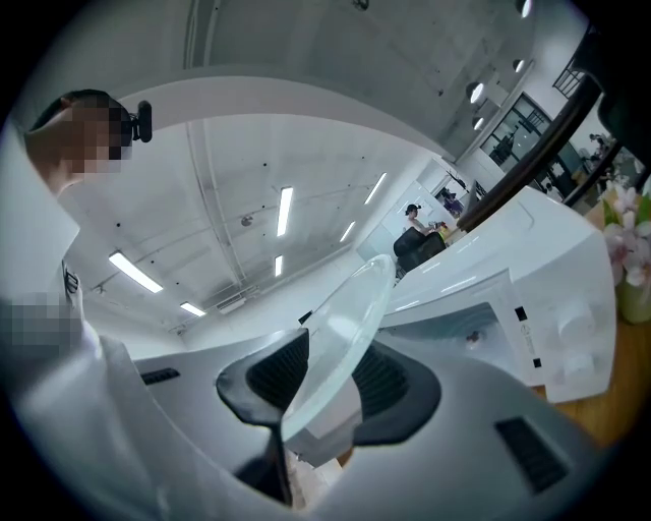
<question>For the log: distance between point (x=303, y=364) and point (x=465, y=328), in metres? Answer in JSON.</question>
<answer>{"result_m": 0.49}</answer>
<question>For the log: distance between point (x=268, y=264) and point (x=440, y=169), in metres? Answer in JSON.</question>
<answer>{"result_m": 5.56}</answer>
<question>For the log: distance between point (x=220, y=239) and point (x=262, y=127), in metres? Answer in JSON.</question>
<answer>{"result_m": 2.05}</answer>
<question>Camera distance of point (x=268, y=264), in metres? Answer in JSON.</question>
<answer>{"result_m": 4.24}</answer>
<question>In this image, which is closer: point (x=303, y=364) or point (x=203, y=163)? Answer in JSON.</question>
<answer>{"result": "point (x=303, y=364)"}</answer>
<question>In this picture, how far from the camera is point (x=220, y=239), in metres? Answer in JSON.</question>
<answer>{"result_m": 2.52}</answer>
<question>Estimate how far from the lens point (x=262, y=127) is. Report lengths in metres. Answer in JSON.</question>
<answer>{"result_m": 1.57}</answer>
